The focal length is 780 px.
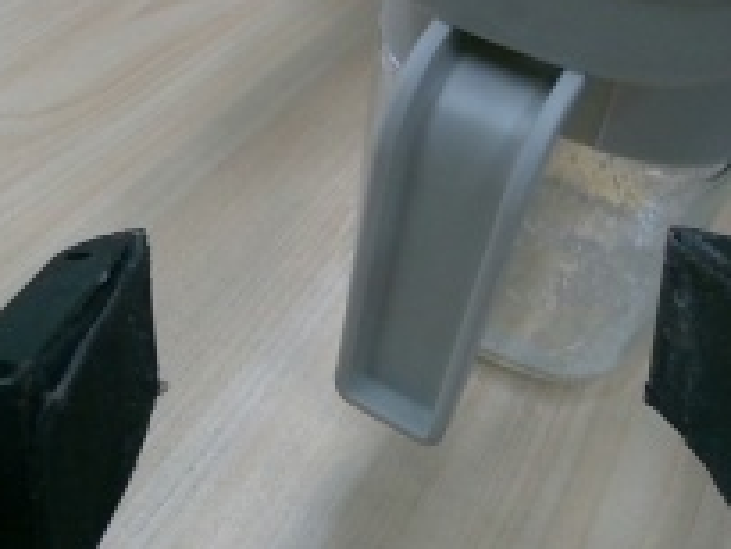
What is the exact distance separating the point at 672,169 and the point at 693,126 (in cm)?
1.0

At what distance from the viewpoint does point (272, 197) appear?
0.21 metres

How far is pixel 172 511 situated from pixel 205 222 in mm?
77

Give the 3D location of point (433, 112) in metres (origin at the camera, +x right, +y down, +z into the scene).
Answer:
(0.009, -0.022, 0.105)

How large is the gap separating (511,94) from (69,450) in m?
0.07

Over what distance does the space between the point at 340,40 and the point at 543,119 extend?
0.578ft

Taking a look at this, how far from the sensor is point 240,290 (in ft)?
0.62

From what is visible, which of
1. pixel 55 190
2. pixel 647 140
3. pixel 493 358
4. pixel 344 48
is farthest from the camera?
pixel 344 48

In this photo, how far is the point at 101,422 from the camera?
0.08 m

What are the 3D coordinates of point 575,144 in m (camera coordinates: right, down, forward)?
(0.035, -0.022, 0.129)

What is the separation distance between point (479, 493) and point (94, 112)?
153 mm

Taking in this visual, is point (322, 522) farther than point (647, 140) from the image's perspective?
Yes

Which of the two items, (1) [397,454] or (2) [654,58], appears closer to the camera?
(2) [654,58]

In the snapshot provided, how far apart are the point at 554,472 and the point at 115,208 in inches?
4.92

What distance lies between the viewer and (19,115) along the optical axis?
0.22 metres

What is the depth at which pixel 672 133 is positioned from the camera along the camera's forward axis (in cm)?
12.0

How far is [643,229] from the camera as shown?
14.0 centimetres

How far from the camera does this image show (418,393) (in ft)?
0.45

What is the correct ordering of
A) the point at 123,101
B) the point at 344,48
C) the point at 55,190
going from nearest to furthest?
the point at 55,190, the point at 123,101, the point at 344,48

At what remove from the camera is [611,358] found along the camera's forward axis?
170 mm

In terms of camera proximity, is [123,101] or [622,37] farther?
[123,101]

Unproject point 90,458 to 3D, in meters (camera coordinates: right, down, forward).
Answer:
(-0.029, 0.019, 0.081)

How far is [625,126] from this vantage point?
0.395 feet
